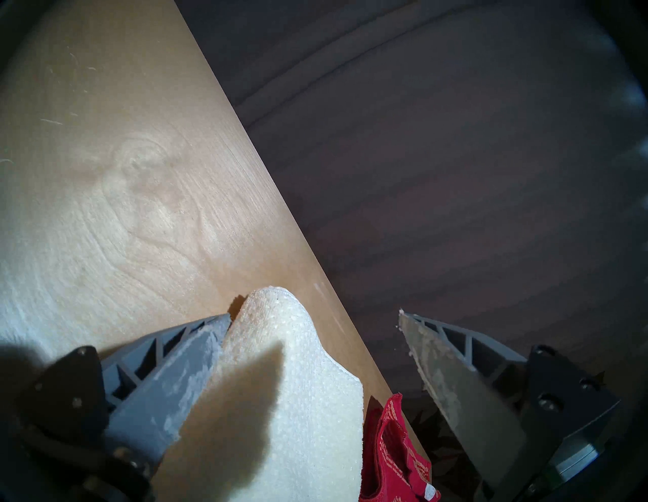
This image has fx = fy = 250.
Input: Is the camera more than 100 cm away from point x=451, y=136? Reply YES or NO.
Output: NO
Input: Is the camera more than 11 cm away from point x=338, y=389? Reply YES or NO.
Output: YES
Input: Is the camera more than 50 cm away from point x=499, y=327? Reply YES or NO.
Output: YES
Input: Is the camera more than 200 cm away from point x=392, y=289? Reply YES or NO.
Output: NO
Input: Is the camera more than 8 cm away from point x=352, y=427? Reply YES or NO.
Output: YES
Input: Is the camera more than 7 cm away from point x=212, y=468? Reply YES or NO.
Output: YES
